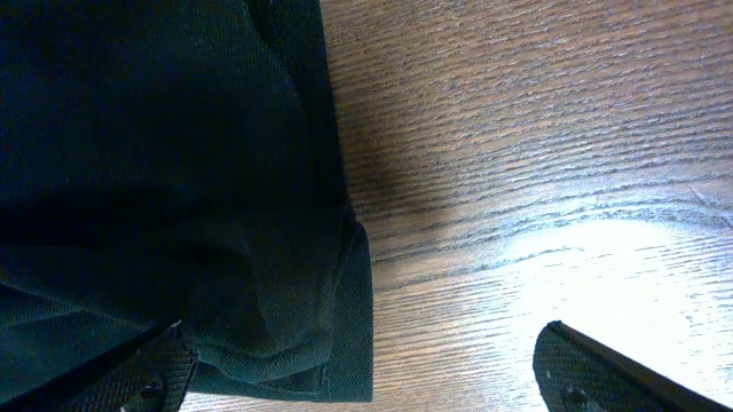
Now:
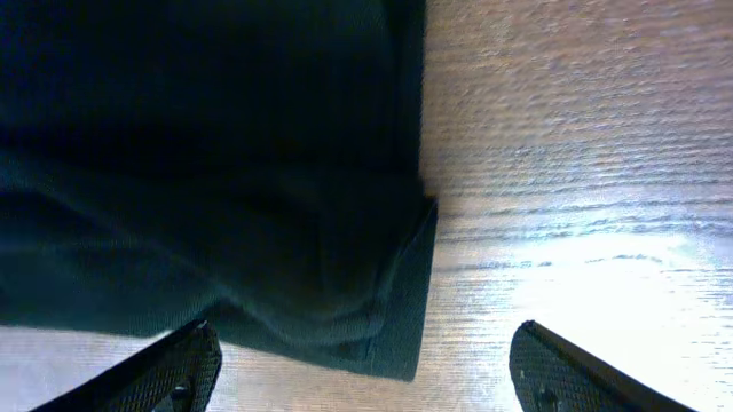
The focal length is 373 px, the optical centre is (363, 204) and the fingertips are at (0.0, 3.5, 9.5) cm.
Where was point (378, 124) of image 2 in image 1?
[301, 161]
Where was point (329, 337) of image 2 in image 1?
[277, 371]
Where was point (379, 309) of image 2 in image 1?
[324, 336]
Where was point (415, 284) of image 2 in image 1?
[358, 306]
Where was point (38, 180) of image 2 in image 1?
out of view
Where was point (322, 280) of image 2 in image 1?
[262, 318]
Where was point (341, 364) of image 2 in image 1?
[298, 396]
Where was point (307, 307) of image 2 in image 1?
[249, 347]
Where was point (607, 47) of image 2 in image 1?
[495, 64]
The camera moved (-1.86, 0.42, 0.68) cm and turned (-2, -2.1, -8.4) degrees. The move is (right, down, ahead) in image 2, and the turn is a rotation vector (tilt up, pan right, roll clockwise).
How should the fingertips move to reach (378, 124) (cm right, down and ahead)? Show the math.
Same point in image 1: (301, 161)
Lens distortion: small
Corrected for the turn = (301, 161) rotated by (2, 2.1, 8.4) degrees = (323, 140)
Shift in x = 323 - 378 = -55 px
Pixels from centre = 323 - 363 = -40 px
Depth = (focal length * move right - pixels from centre * move ahead) / shift = (373 * (-1.86) - (-40) * 0.68) / (-55) = (-693.78 - (-27.2)) / (-55) = -666.58 / (-55) = 12.1 cm
Right of the camera = (x - centre x) * depth / focal length = (378 - 363) * 12.1 / 373 = 0.5 cm
Down from the camera = (y - centre y) * depth / focal length = (124 - 204) * 12.1 / 373 = -2.6 cm
From the fingertips = (right, down, depth) - fingertips = (0.5, -2.6, 12.1) - (0.0, 3.5, 9.5) = (0.5, -6.1, 2.6) cm
Is that point where the fingertips would close? no
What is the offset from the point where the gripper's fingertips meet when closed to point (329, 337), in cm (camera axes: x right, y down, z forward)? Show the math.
Same point in image 1: (277, 371)
Lens distortion: small
Corrected for the turn = (277, 371) rotated by (2, 2.1, 8.4) degrees = (270, 341)
Shift in x = 270 - 329 = -59 px
Pixels from centre = 270 - 363 = -93 px
Depth = (focal length * move right - pixels from centre * move ahead) / shift = (373 * (-1.86) - (-93) * 0.68) / (-59) = (-693.78 - (-63.24)) / (-59) = -630.54 / (-59) = 10.7 cm
Right of the camera = (x - centre x) * depth / focal length = (329 - 363) * 10.7 / 373 = -1.0 cm
Down from the camera = (y - centre y) * depth / focal length = (337 - 204) * 10.7 / 373 = 3.8 cm
From the fingertips = (right, down, depth) - fingertips = (-1.0, 3.8, 10.7) - (0.0, 3.5, 9.5) = (-1.0, 0.3, 1.2) cm
Is that point where the fingertips would close? maybe
